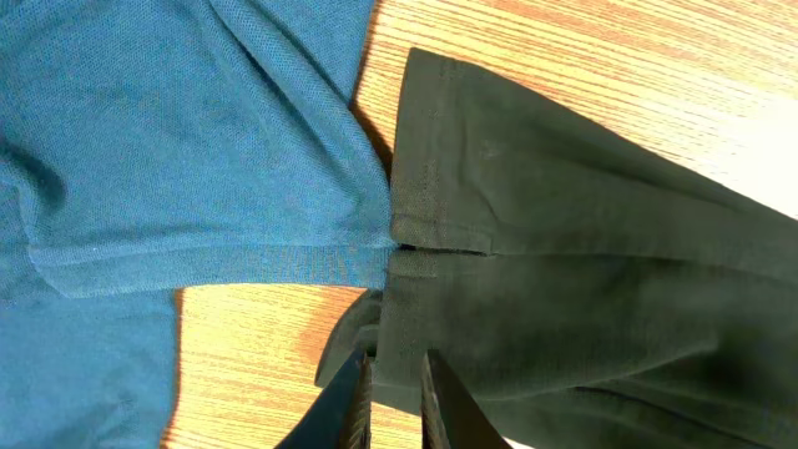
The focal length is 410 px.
<question>From the viewpoint of the camera, is the bright blue soft T-shirt @ (192, 175) to the right or left of the black garment @ (594, 273)?</question>
<answer>left</answer>
<question>In the image, is the black garment @ (594, 273) down or up with respect to the bright blue soft T-shirt @ (192, 175)?</question>
<answer>down</answer>
